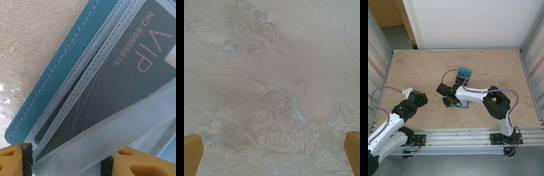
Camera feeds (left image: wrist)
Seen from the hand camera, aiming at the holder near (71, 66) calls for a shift up.
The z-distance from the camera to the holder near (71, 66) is 10 cm.
